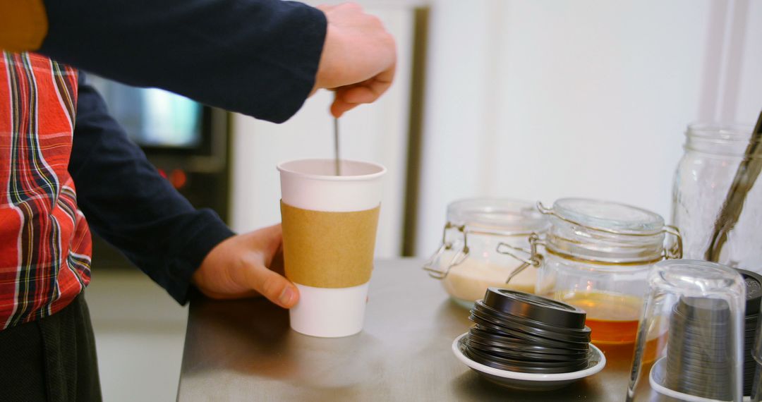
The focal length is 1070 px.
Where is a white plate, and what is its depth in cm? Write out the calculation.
Location: (530, 376)
Edges: (456, 355), (602, 369)
Apparent span = sqrt((602 - 456)**2 + (369 - 355)**2) = 147 px
Actual span ~ 11.0 cm
Depth = focal length * actual span / apparent span = 1070 * 11.0 / 147 = 80.1 cm
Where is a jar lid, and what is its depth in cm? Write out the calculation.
Location: (605, 231)
Edges: (541, 210), (663, 240)
Apparent span = sqrt((663 - 541)**2 + (240 - 210)**2) = 126 px
Actual span ~ 10.5 cm
Depth = focal length * actual span / apparent span = 1070 * 10.5 / 126 = 89.2 cm
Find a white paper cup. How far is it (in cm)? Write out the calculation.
Location: (311, 200)
Edges: (324, 336), (327, 159)
Apparent span = sqrt((327 - 324)**2 + (336 - 159)**2) = 177 px
Actual span ~ 14.9 cm
Depth = focal length * actual span / apparent span = 1070 * 14.9 / 177 = 90.1 cm
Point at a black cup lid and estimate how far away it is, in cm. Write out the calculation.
Location: (535, 307)
Edges: (485, 295), (583, 319)
Apparent span = sqrt((583 - 485)**2 + (319 - 295)**2) = 101 px
Actual span ~ 7.7 cm
Depth = focal length * actual span / apparent span = 1070 * 7.7 / 101 = 81.6 cm
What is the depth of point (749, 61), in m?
1.084
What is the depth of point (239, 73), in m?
0.734
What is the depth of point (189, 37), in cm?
71.6
